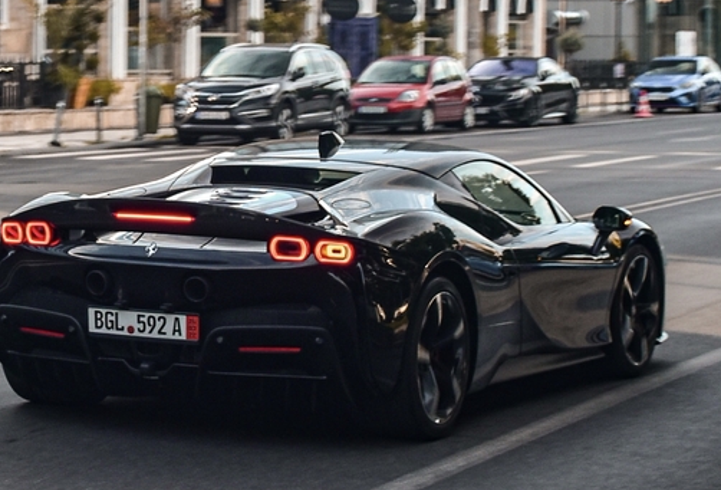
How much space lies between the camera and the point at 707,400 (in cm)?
854

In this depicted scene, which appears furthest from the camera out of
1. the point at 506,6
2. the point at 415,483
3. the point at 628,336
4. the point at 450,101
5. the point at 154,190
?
the point at 506,6

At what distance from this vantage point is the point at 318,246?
22.7 ft

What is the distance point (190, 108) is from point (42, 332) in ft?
82.5

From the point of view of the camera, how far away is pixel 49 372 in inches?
292

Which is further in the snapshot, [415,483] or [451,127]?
[451,127]

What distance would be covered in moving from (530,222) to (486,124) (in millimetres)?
35250

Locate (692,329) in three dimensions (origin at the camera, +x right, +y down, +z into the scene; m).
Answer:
(1.94, 0.49, 11.08)

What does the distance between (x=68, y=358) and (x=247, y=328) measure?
788 millimetres

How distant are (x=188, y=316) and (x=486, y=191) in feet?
6.34

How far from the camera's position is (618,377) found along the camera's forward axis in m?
9.15

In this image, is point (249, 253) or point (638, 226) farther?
point (638, 226)

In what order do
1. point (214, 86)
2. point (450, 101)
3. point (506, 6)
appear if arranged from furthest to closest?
1. point (506, 6)
2. point (450, 101)
3. point (214, 86)

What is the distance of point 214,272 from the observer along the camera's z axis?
274 inches

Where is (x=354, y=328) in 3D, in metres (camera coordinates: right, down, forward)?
(-0.02, 0.30, 6.90)

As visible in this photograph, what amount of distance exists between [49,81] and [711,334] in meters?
28.0

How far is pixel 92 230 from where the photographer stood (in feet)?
23.8

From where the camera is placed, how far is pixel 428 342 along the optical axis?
7.33 metres

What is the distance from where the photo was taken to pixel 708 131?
38825 millimetres

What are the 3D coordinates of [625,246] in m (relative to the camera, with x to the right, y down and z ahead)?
(1.26, 0.01, 9.04)

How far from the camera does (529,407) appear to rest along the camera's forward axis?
830 centimetres

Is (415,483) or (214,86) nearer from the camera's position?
(415,483)

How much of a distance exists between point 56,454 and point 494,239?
218 cm
